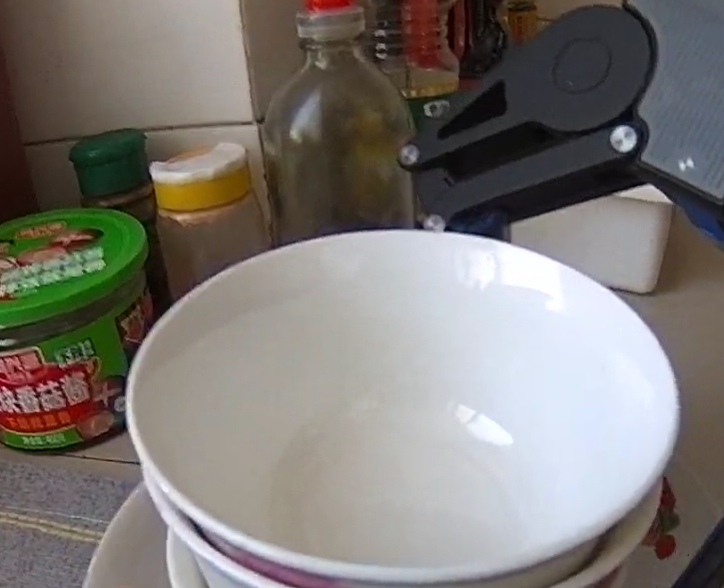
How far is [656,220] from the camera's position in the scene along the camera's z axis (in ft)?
1.209

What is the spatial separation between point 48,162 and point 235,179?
0.145m

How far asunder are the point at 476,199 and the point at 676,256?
0.889 ft

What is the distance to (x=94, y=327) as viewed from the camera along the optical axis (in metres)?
0.297

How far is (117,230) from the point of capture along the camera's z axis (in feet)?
1.103

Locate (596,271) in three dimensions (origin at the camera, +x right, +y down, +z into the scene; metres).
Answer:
(0.129, -0.016, 0.399)

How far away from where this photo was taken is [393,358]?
0.171 m

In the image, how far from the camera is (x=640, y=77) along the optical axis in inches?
6.50

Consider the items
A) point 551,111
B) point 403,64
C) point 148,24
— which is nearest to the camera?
point 551,111

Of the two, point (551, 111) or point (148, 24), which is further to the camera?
point (148, 24)

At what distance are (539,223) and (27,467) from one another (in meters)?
0.288

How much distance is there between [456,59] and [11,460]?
13.45 inches

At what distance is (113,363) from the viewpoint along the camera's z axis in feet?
1.008

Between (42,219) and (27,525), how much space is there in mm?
160

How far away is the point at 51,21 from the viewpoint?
37.8cm

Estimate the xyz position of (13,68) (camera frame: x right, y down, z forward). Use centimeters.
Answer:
(-20.4, -14.3, 39.6)

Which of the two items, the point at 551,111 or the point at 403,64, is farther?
the point at 403,64

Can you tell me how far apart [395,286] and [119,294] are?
0.565 feet

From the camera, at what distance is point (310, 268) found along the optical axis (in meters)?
0.169

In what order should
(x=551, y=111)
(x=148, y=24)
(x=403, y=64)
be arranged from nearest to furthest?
(x=551, y=111)
(x=148, y=24)
(x=403, y=64)

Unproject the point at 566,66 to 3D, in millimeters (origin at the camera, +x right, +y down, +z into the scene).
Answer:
(51, -60, 181)

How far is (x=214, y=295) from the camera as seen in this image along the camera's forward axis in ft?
0.504
